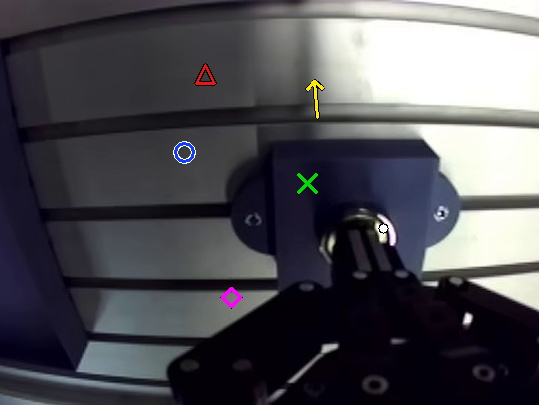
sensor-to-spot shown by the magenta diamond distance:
24.3 cm
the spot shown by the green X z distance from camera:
18.0 cm
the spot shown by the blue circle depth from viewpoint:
20.0 cm
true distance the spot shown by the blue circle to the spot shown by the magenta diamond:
9.4 cm
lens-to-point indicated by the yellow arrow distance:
18.1 cm
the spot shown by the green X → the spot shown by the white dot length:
3.9 cm
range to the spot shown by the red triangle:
18.1 cm
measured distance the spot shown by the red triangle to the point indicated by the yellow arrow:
5.0 cm
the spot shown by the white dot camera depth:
17.9 cm
